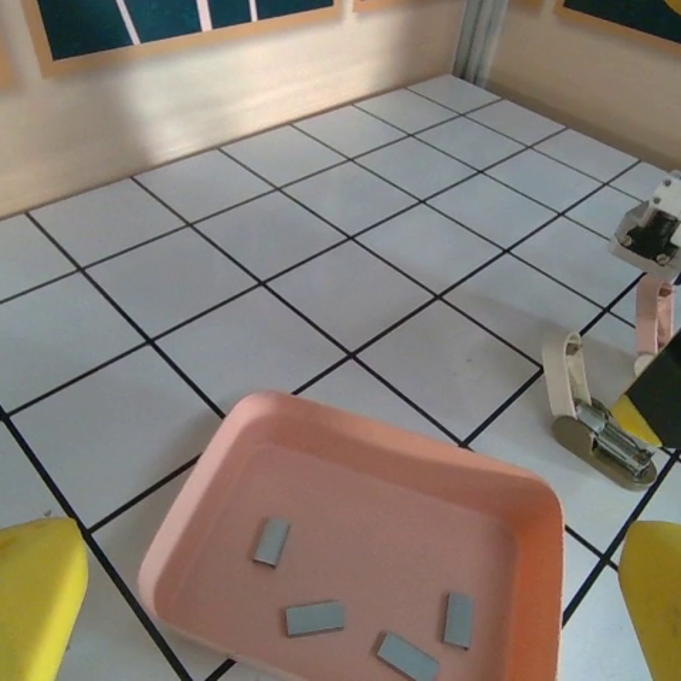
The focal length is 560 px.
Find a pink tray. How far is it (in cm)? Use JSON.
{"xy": [406, 518], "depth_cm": 31.5}
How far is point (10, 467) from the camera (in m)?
0.316
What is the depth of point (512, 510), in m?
0.308
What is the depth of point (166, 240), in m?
0.471
